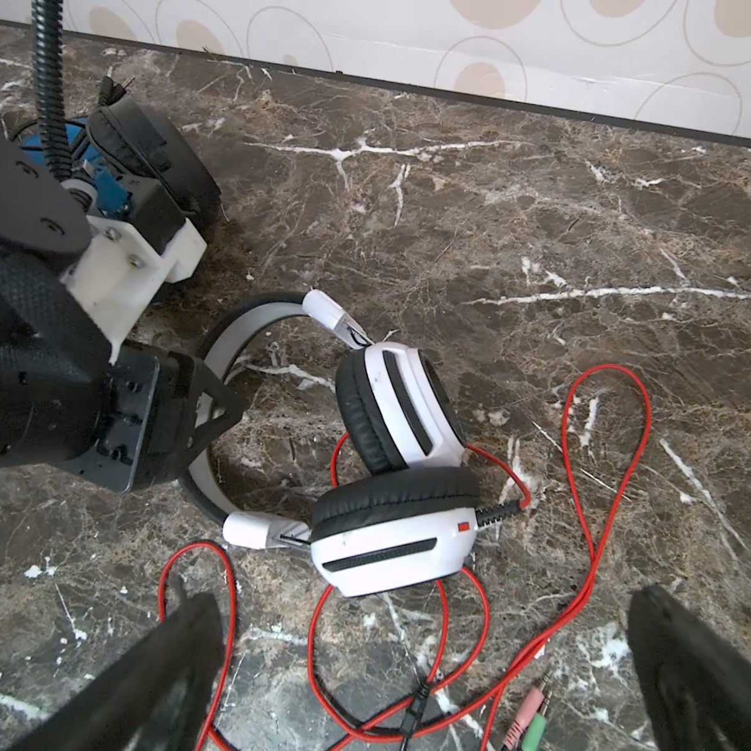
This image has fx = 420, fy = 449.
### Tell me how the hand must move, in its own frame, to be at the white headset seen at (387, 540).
1.8 centimetres to the left, 7.5 centimetres down and 8.8 centimetres forward

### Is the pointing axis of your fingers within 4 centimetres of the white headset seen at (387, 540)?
No

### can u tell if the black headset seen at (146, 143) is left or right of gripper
left

